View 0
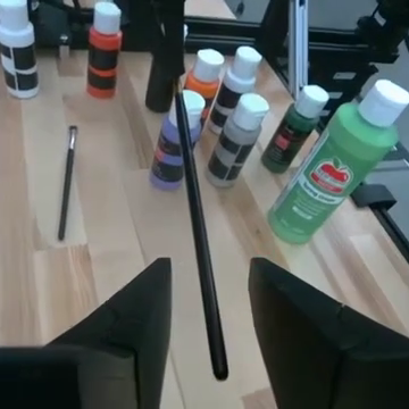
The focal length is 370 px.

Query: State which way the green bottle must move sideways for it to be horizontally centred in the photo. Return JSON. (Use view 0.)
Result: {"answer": "left"}
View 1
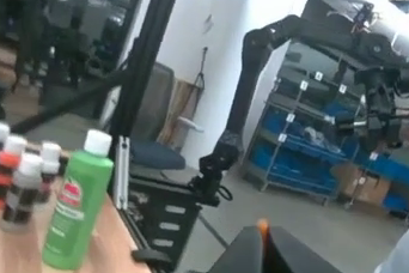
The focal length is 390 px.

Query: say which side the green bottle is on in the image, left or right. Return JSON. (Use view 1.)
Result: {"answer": "left"}
